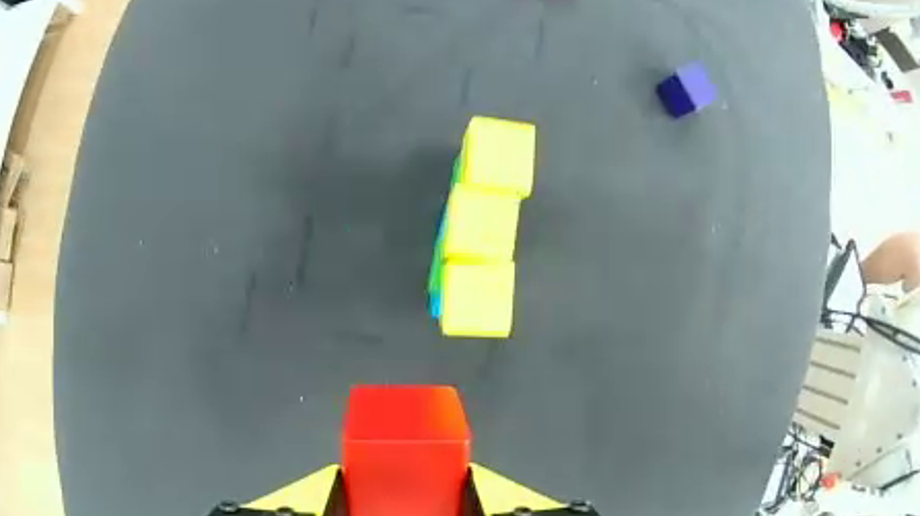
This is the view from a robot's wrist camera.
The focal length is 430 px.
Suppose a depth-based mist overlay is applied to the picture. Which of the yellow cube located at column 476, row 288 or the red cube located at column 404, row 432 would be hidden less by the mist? the red cube
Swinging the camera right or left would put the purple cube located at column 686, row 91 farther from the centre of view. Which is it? left
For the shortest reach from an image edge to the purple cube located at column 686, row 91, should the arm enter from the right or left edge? right
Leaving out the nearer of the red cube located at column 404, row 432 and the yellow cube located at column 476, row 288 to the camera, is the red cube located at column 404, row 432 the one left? no
